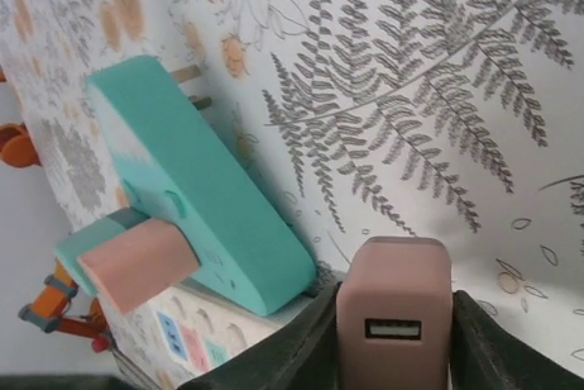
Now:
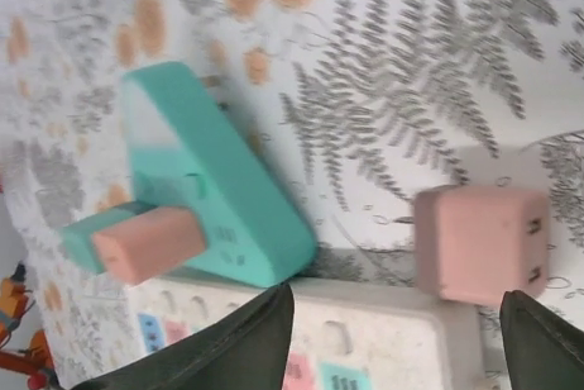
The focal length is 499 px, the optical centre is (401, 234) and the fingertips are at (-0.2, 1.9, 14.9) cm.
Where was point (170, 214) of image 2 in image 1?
[156, 232]
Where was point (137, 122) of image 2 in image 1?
[109, 130]
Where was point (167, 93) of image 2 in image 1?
[133, 97]
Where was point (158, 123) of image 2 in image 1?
[128, 134]
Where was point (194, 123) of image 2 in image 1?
[165, 132]
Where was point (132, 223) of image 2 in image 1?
[113, 246]
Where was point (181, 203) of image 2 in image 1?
[167, 218]
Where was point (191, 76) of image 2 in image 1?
[162, 73]
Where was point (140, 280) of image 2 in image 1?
[127, 310]
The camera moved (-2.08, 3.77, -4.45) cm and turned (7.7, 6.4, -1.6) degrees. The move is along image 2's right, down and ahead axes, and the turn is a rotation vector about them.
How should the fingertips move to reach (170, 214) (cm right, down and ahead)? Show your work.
Same point in image 1: (156, 232)
Lens distortion: small
Without the rotation = (156, 232) rotated by (-7.7, -6.4, 1.6) degrees = (79, 293)
Disparity in x = 79 - 170 = -91 px
Pixels from centre = 79 - 401 = -322 px
Depth = (focal length · move right - pixels from centre · move ahead) / disparity = (499 · (-2.08) - (-322) · (-4.45)) / (-91) = (-1037.92 - 1432.9) / (-91) = -2470.82 / (-91) = 27.2 cm
Right of the camera ≈ -12.7 cm
Down from the camera ≈ -1.1 cm
Offset = (right, down, depth) - fingertips = (-12.7, -1.1, 27.2) - (-0.2, 1.9, 14.9) = (-12.5, -3.0, 12.3) cm
Between the fingers? no
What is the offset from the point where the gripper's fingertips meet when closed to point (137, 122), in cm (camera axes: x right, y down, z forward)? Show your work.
Same point in image 1: (109, 130)
Lens distortion: small
Without the rotation = (109, 130) rotated by (-7.7, -6.4, 1.6) degrees = (38, 184)
Disparity in x = 38 - 137 = -99 px
Pixels from centre = 38 - 401 = -363 px
Depth = (focal length · move right - pixels from centre · move ahead) / disparity = (499 · (-2.08) - (-363) · (-4.45)) / (-99) = (-1037.92 - 1615.35) / (-99) = -2653.27 / (-99) = 26.8 cm
Right of the camera ≈ -14.3 cm
Down from the camera ≈ -6.1 cm
Offset = (right, down, depth) - fingertips = (-14.3, -6.1, 26.8) - (-0.2, 1.9, 14.9) = (-14.1, -8.0, 11.9) cm
Between the fingers? no
